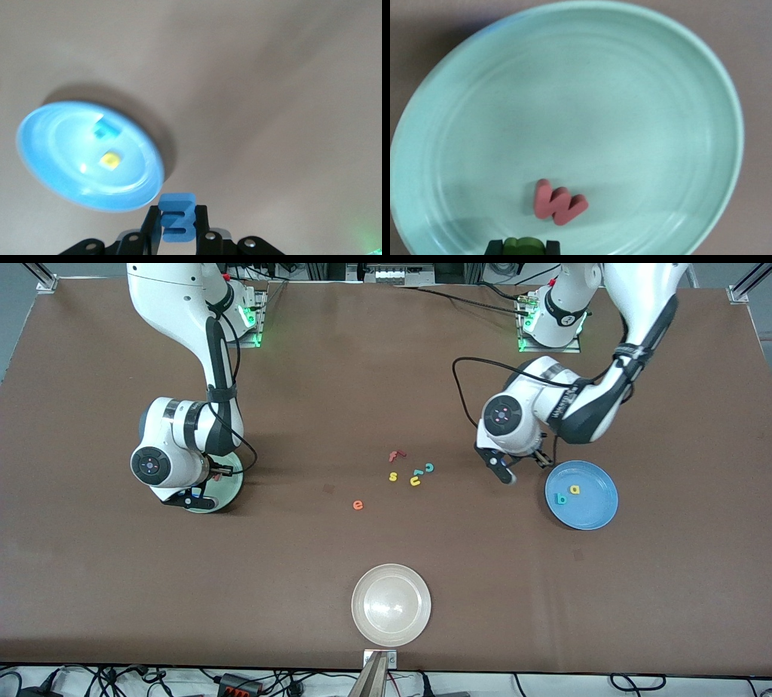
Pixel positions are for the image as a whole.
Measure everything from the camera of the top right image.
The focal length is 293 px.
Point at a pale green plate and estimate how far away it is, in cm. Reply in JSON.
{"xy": [453, 105], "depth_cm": 15.0}
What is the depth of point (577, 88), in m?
0.161
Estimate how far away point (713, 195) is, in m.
0.186
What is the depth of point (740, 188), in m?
0.215
